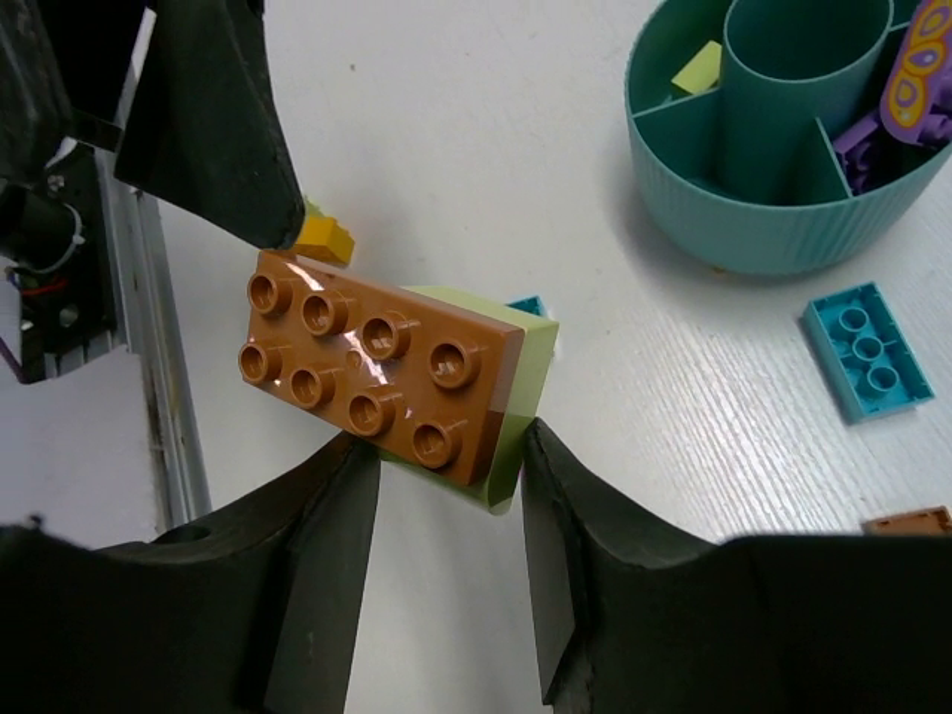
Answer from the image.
Is it untrue that the lime green lego at <699, 75> is not left of the orange lego at <408, 371>?
a) no b) yes
a) no

If a detector's box for the orange lego at <408, 371> landed squarely on the lime green lego at <699, 75>, is the box displaced to the right or left of where it belongs?
a) left b) right
b) right

Would the teal divided bowl at <741, 182> be cut away before the middle if you cropped the photo bit by bit from its left side?
a) yes b) no
b) no

